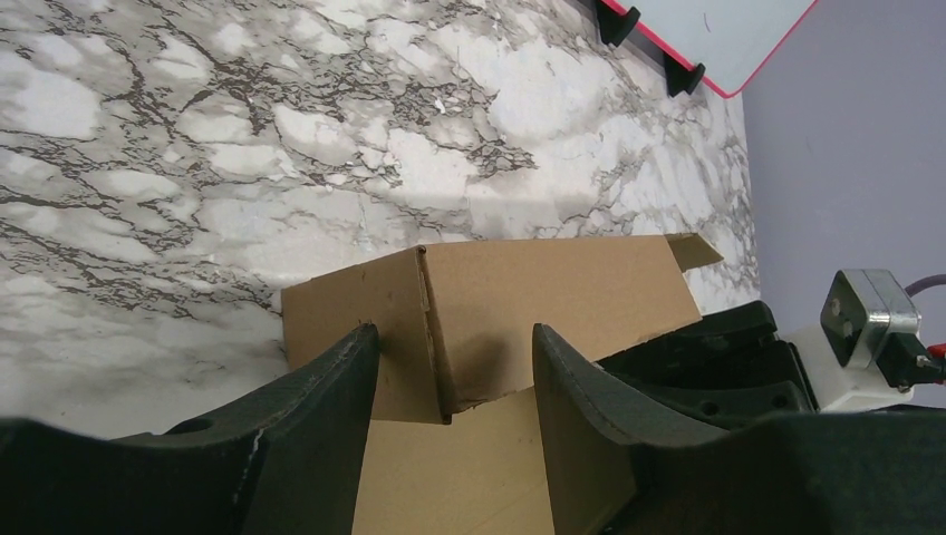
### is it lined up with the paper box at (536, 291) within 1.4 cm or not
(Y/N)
N

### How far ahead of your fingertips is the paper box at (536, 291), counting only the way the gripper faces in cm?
Approximately 2.3 cm

